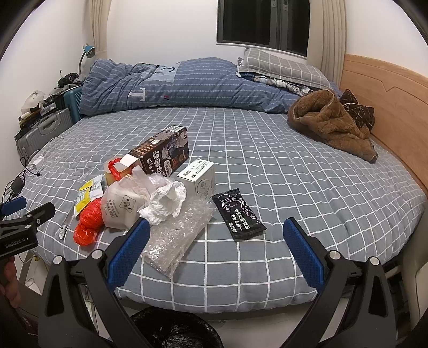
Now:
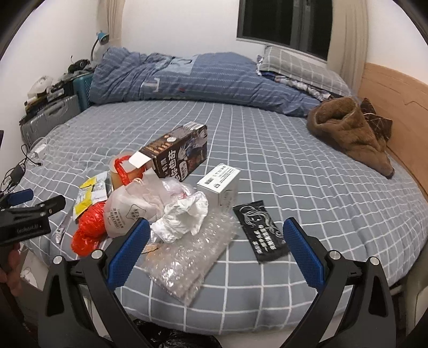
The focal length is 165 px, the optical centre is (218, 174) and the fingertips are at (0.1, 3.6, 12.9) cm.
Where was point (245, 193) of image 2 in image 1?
[223, 184]
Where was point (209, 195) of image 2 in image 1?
[187, 184]
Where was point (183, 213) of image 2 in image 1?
[163, 197]
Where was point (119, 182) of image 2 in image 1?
[113, 180]
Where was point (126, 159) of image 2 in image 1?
[118, 161]
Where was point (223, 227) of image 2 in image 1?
[200, 210]
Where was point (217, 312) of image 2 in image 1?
[199, 286]
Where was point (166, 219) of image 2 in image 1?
[151, 204]
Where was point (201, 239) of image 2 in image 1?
[181, 220]
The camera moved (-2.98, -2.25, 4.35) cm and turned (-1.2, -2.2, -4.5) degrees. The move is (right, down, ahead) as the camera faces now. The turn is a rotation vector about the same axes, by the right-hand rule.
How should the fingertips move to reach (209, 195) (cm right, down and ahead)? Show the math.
In image 1: (187, 184)
Lens distortion: small
Without the rotation = (187, 184) rotated by (1.2, 2.2, 4.5) degrees = (193, 178)
Disparity in y = 178 - 195 = -17 px
Pixels from centre = 178 - 174 = 4 px
Depth = (focal length × move down - pixels from centre × move ahead) / disparity = (165 × (-2.25) - 4 × 4.35) / (-17) = (-371.25 - 17.4) / (-17) = -388.65 / (-17) = 22.9 cm
Right of the camera = (x - centre x) × depth / focal length = (209 - 218) × 22.9 / 165 = -1.2 cm
Down from the camera = (y - centre y) × depth / focal length = (195 - 174) × 22.9 / 165 = 2.9 cm
From the fingertips = (right, down, depth) - fingertips = (-1.2, 2.9, 22.9) - (0.1, 3.6, 12.9) = (-1.3, -0.7, 10.0) cm
Between the fingers? no
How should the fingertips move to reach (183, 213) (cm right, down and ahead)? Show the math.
In image 1: (163, 197)
Lens distortion: small
Without the rotation = (163, 197) rotated by (1.2, 2.2, 4.5) degrees = (169, 189)
Disparity in y = 189 - 213 = -24 px
Pixels from centre = 189 - 174 = 15 px
Depth = (focal length × move down - pixels from centre × move ahead) / disparity = (165 × (-2.25) - 15 × 4.35) / (-24) = (-371.25 - 65.25) / (-24) = -436.5 / (-24) = 18.2 cm
Right of the camera ≈ -4.0 cm
Down from the camera ≈ 4.4 cm
From the fingertips = (right, down, depth) - fingertips = (-4.0, 4.4, 18.2) - (0.1, 3.6, 12.9) = (-4.1, 0.8, 5.3) cm
Between the fingers? no
